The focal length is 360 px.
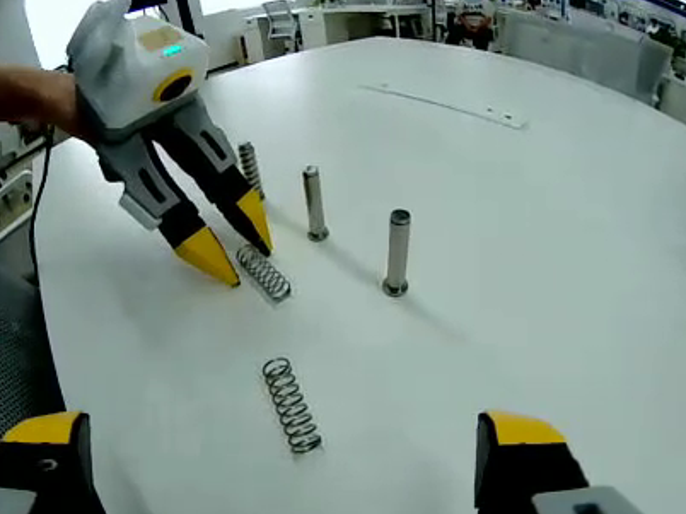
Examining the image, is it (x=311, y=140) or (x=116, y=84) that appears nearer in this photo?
(x=116, y=84)

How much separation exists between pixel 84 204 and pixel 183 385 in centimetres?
31.6

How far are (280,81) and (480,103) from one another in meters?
0.406

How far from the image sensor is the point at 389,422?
167 mm

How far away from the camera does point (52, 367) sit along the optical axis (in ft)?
0.678

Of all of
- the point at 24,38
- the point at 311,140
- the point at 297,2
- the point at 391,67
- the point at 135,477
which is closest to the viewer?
the point at 135,477

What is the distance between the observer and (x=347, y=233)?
282mm

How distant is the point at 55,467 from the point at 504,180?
38.6cm

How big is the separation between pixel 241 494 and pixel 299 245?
0.182 metres

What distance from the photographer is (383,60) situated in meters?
0.784

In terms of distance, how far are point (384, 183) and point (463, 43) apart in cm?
429.0

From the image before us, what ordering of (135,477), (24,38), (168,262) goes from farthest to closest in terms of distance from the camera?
(24,38), (168,262), (135,477)

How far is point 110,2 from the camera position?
4.96 inches

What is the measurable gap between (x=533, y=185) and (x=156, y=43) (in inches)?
13.62

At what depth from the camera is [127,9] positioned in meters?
0.140

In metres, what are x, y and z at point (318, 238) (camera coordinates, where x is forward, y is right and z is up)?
(0.277, -0.019, 0.014)

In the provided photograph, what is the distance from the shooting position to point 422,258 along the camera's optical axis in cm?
25.6

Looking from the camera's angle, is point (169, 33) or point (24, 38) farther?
point (24, 38)

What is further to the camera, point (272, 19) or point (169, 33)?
point (272, 19)

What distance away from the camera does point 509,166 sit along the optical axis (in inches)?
14.06

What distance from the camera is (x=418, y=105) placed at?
20.16 inches

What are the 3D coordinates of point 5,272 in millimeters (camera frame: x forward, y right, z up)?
(223, -306, -16)

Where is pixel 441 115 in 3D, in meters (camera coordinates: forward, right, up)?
(0.474, 0.145, 0.199)
